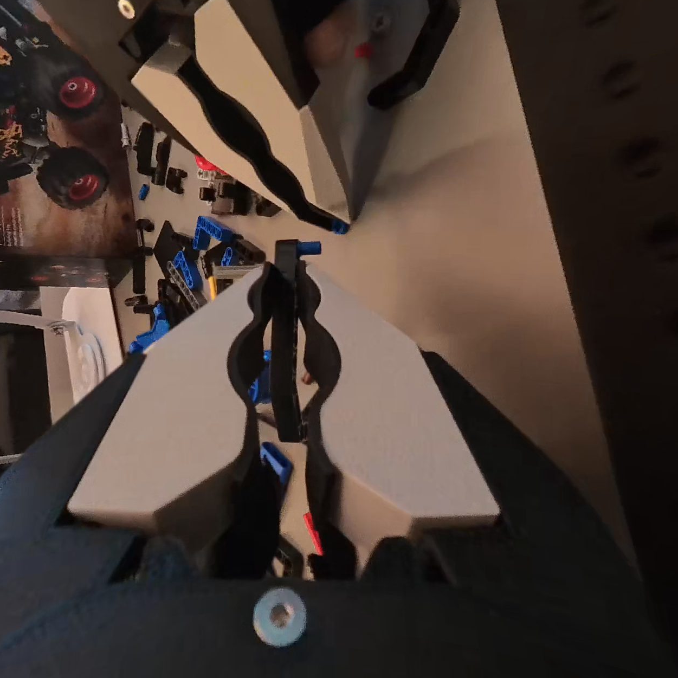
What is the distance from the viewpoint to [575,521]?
69 mm

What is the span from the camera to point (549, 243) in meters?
0.149

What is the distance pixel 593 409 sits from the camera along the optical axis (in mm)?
146

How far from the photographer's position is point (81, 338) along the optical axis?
1.494 feet

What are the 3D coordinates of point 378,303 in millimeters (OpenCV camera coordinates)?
(15, -17, 196)

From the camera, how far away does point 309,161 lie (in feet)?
0.525

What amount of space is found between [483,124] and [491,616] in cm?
15.5

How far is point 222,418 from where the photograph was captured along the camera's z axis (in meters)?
0.078

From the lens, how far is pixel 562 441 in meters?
0.153

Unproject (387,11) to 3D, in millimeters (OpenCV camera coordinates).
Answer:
(19, -139, 180)

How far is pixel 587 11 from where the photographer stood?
12.0 centimetres

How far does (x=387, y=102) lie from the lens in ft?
0.584

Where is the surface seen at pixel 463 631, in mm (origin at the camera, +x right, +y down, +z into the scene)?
(13, 32, 52)

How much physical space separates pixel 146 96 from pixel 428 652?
0.623 ft

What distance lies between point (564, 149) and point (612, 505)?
10.5cm
